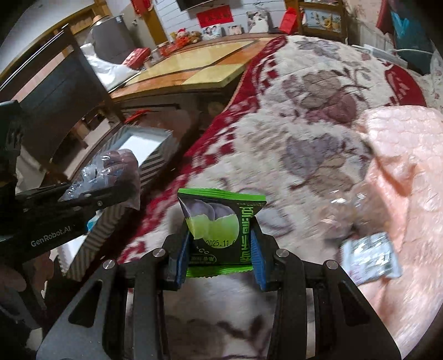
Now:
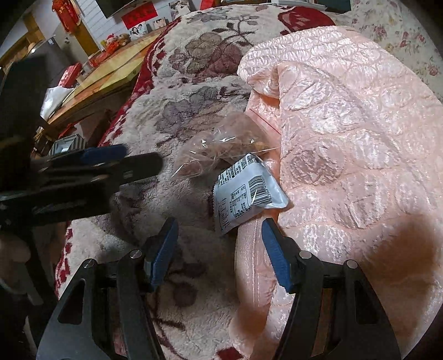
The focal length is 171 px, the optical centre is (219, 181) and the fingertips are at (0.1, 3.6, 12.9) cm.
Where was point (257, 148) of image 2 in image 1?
[385, 226]
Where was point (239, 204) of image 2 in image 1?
[373, 272]
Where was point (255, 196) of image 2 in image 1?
[385, 268]
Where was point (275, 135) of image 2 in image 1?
[394, 215]
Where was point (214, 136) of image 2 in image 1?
[354, 206]
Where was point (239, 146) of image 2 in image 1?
[374, 221]
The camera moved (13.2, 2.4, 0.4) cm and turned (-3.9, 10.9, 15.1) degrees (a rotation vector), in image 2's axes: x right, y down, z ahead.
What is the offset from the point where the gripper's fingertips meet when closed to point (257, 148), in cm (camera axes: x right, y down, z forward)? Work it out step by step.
Same point in image 1: (385, 226)
Lens distortion: too large to triangulate
Depth ≈ 15.0 cm
Right of the camera = (x − centre x) × depth / focal length = (257 − 219) × 15.0 / 171 = 3.3 cm
Down from the camera = (y − centre y) × depth / focal length = (148 − 181) × 15.0 / 171 = -2.9 cm
Offset = (right, down, depth) − fingertips = (3.3, -2.9, 15.0) − (0.1, 3.6, 12.9) = (3.2, -6.5, 2.1) cm
Between the fingers? no
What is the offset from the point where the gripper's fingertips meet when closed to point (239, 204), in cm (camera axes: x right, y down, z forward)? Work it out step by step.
Same point in image 1: (373, 272)
Lens distortion: too large to triangulate
Depth ≈ 12.5 cm
Right of the camera = (x − centre x) × depth / focal length = (239 − 219) × 12.5 / 171 = 1.5 cm
Down from the camera = (y − centre y) × depth / focal length = (204 − 181) × 12.5 / 171 = 1.7 cm
Offset = (right, down, depth) − fingertips = (1.5, 1.7, 12.5) − (0.1, 3.6, 12.9) = (1.4, -1.9, -0.4) cm
Between the fingers? no
